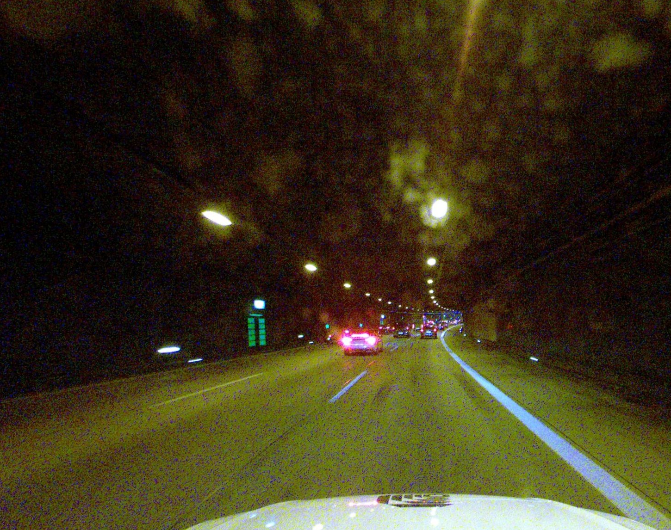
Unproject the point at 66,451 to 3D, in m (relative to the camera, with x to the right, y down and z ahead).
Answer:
(-3.31, 2.33, 5.97)

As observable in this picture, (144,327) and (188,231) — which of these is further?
(144,327)

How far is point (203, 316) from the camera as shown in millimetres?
23253

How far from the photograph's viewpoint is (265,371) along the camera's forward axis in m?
15.9

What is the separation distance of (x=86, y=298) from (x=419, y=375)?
1099 cm

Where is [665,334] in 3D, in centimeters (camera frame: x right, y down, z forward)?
(729, 146, 882)

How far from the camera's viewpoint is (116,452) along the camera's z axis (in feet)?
18.9

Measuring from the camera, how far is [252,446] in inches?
227

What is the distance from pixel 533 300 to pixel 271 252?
1239 centimetres

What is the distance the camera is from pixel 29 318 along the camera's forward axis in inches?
540

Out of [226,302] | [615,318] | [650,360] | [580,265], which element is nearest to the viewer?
[650,360]

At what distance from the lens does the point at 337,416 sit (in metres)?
7.36

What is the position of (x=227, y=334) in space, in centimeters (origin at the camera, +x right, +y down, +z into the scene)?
(-580, 387, 2575)

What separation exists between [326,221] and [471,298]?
3689cm

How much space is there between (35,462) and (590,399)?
28.8ft

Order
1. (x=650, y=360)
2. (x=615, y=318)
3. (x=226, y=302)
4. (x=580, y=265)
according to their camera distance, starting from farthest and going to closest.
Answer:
1. (x=226, y=302)
2. (x=580, y=265)
3. (x=615, y=318)
4. (x=650, y=360)

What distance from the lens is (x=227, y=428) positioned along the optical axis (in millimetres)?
6869

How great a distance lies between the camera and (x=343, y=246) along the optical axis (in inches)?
796

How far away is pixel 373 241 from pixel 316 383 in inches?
341

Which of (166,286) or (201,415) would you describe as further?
(166,286)

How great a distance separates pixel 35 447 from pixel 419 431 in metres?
5.00

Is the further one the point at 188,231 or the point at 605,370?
the point at 188,231

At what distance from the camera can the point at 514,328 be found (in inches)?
974
